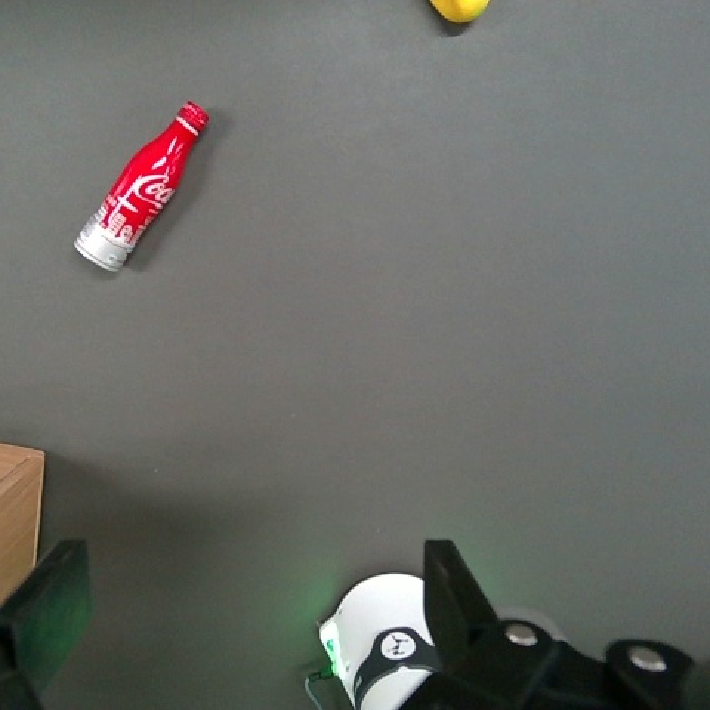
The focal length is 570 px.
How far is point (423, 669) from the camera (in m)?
0.587
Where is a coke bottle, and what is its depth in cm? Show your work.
Position in the image: (148, 181)
Opposite edges: (92, 260), (201, 109)
Size in pixels = √((201 − 92)² + (260 − 109)²) = 186 px
True size ≈ 18.6 cm
Depth = focal length × true size ÷ size in pixels = 570 × 18.6 ÷ 186 = 57.0 cm
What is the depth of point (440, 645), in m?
0.141
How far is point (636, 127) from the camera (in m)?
0.596
